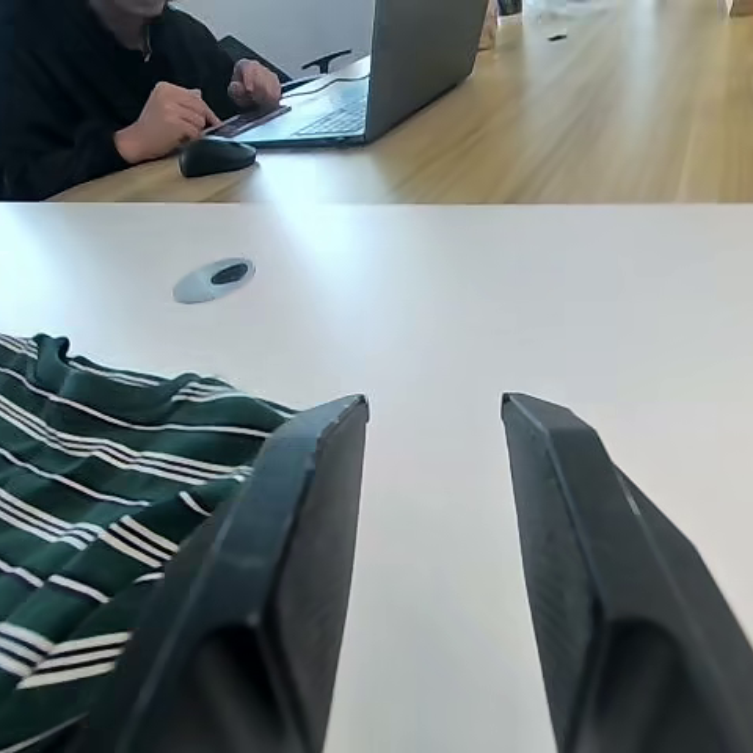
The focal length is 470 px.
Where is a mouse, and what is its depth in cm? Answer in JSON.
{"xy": [229, 152], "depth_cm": 62.0}
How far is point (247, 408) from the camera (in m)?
0.22
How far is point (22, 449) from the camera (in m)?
0.24
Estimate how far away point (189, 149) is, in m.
0.63
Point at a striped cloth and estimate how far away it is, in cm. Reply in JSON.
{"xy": [68, 471], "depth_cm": 21.8}
